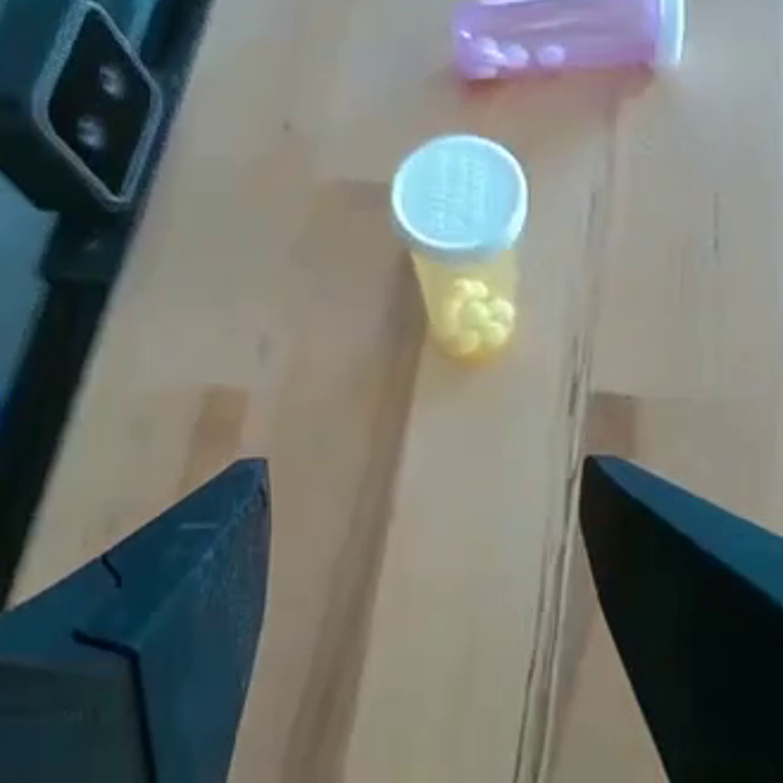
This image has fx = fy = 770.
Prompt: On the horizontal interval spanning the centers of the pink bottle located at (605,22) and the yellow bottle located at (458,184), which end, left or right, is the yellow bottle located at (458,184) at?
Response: Left.

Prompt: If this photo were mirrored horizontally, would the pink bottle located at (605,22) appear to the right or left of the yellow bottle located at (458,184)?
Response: Left.

